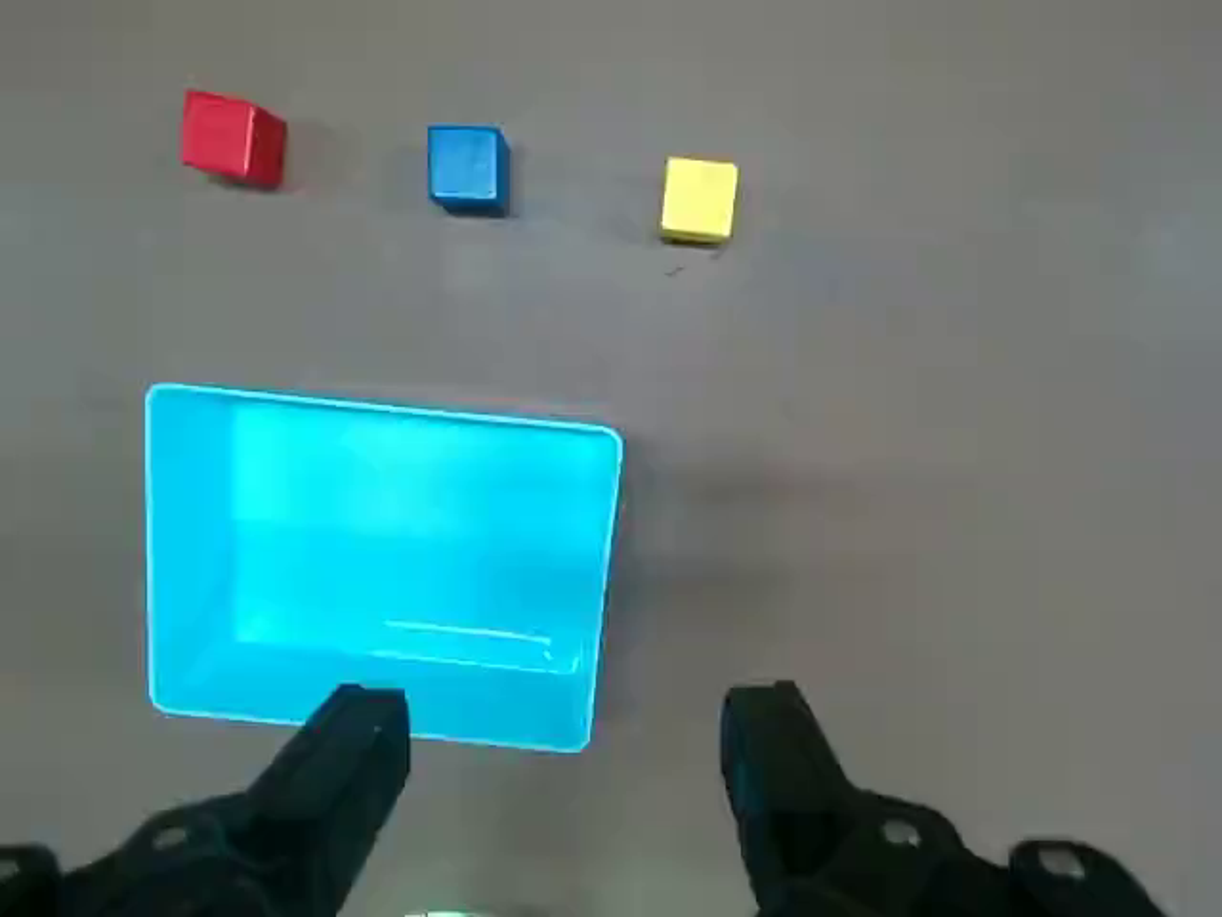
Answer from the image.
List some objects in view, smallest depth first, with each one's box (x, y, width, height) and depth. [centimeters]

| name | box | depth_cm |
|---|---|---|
| red cube | [181, 90, 105, 99] | 50.5 |
| blue cube | [428, 126, 82, 90] | 51.0 |
| yellow cube | [661, 157, 76, 86] | 51.3 |
| blue plastic bin | [145, 384, 477, 367] | 60.9 |

